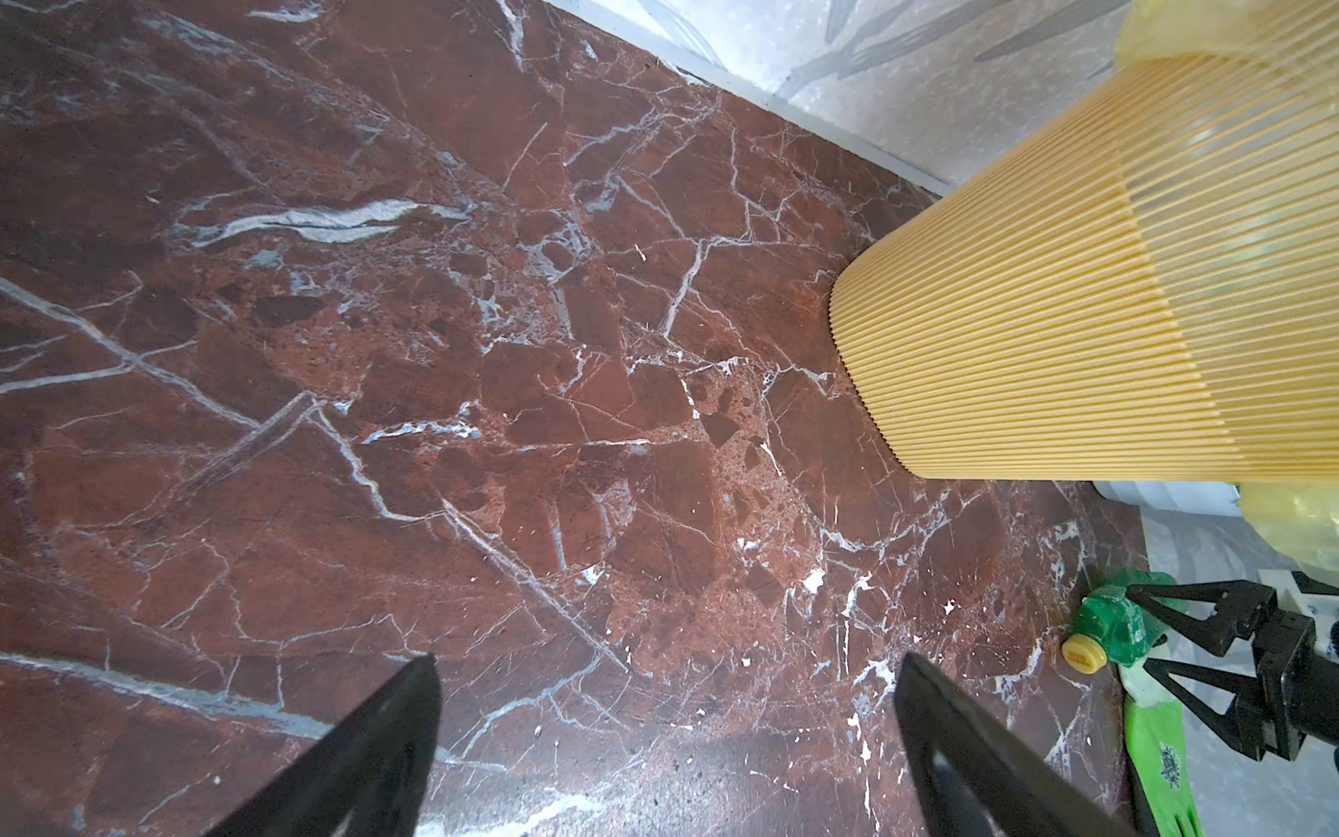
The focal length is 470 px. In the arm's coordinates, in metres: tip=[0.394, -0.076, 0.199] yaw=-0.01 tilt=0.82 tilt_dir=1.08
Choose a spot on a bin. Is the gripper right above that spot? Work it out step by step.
Bin: pixel (1051, 326)
Spot straight below the gripper: (510, 594)
Offset right in the image: about 0.259 m
Offset up in the image: about 0.134 m
Image right, in the arm's axes = (cos(yaw), sin(yaw)) = (cos(-0.01), sin(-0.01)) = (1.000, -0.010)
Image up, in the arm's axes = (-sin(yaw), cos(yaw)) = (0.010, 1.000)
Move = offset right * image right + offset up * image up = 0.259 * (1.000, -0.010) + 0.134 * (0.010, 1.000) = (0.260, 0.131) m
New position = tip + move = (0.394, -0.076) + (0.260, 0.131) = (0.654, 0.055) m
Distance to move = sqrt(0.260^2 + 0.131^2) = 0.291 m
Lined up (within 0.02 m)? 0.291 >= 0.02, so no
